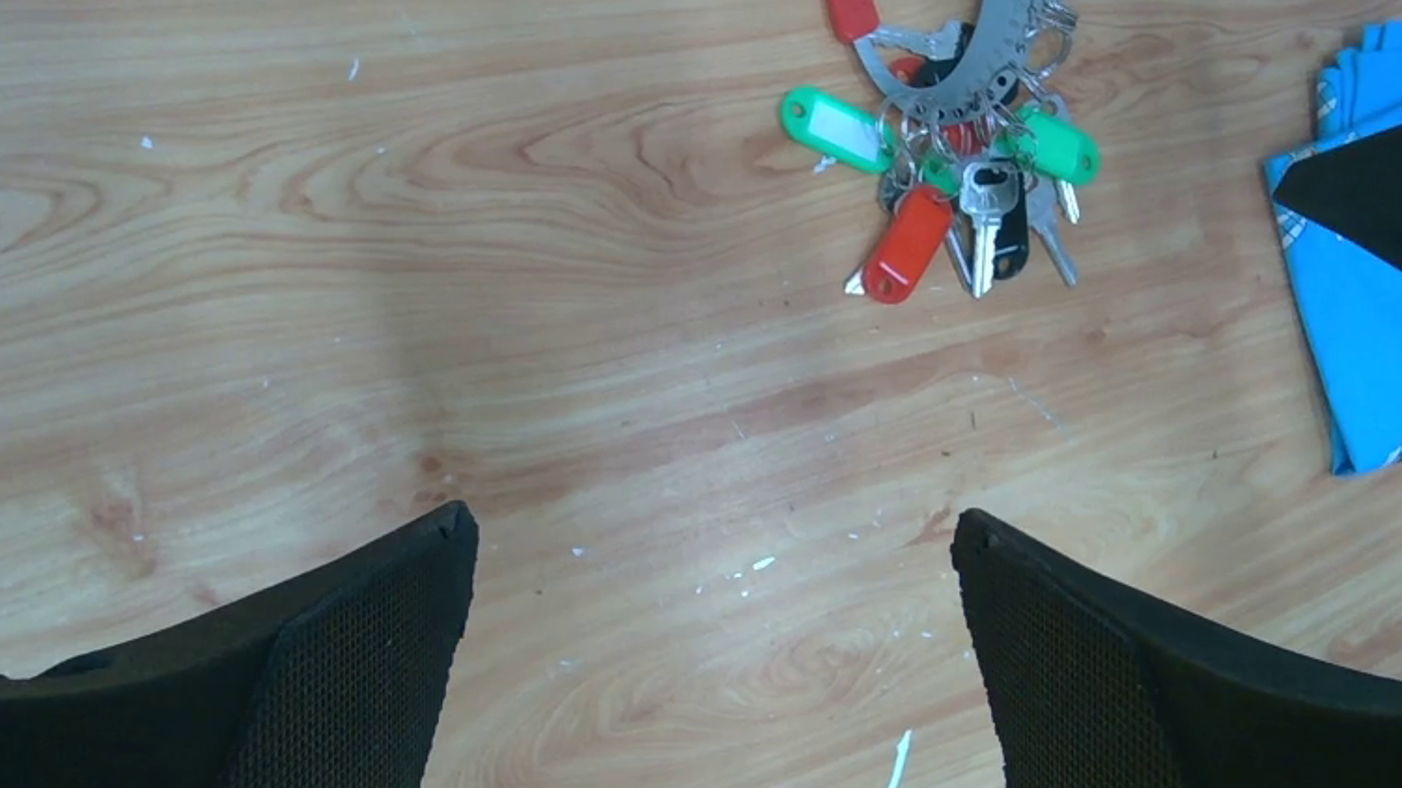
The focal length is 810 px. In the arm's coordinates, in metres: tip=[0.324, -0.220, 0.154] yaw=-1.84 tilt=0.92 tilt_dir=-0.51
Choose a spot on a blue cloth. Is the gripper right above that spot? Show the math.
Blue cloth: pixel (1401, 348)
Where the gripper would land: (596, 471)
Offset right in the picture ≈ 0.385 m
Offset up in the picture ≈ 0.059 m
Picture right, in the arm's axes = (cos(yaw), sin(yaw)) = (cos(-1.84), sin(-1.84)) = (-0.266, -0.964)
Picture up, in the arm's axes = (-sin(yaw), cos(yaw)) = (0.964, -0.266)
Move = offset right * picture right + offset up * picture up = 0.385 * (-0.266, -0.964) + 0.059 * (0.964, -0.266) = (-0.046, -0.387) m
New position = tip + move = (0.324, -0.220) + (-0.046, -0.387) = (0.278, -0.607) m
Length of the move = sqrt((-0.046)^2 + (-0.387)^2) = 0.390 m
Lined up (within 0.02 m)? 0.390 >= 0.02, so no
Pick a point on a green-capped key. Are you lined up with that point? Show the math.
Green-capped key: pixel (1053, 148)
Where the gripper would land: (596, 471)
Offset right in the picture ≈ 0.182 m
Offset up in the picture ≈ 0.131 m
Picture right, in the arm's axes = (cos(yaw), sin(yaw)) = (cos(-1.84), sin(-1.84)) = (-0.266, -0.964)
Picture up, in the arm's axes = (-sin(yaw), cos(yaw)) = (0.964, -0.266)
Move = offset right * picture right + offset up * picture up = 0.182 * (-0.266, -0.964) + 0.131 * (0.964, -0.266) = (0.078, -0.210) m
New position = tip + move = (0.324, -0.220) + (0.078, -0.210) = (0.402, -0.430) m
Length of the move = sqrt(0.078^2 + (-0.210)^2) = 0.224 m
Lined up (within 0.02 m)? 0.224 >= 0.02, so no
